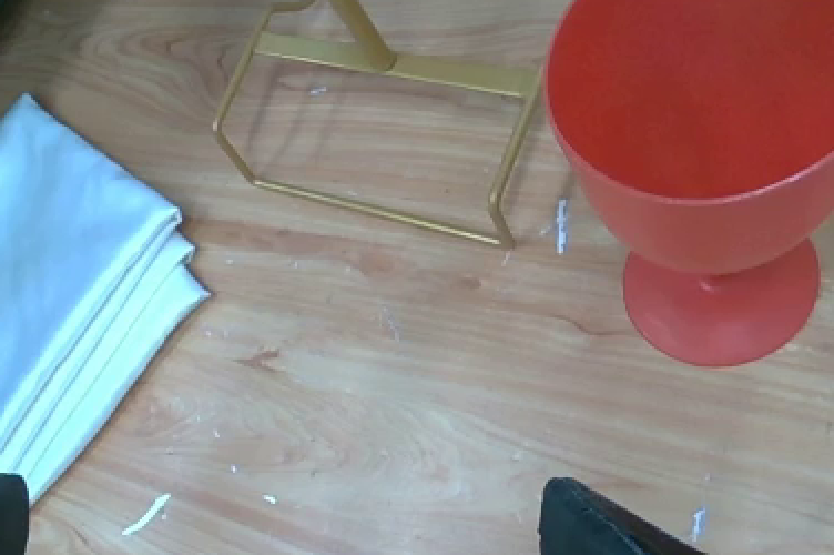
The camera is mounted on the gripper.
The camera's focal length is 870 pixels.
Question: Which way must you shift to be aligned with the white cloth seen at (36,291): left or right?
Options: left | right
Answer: left

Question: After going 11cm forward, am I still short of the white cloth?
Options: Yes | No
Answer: Yes

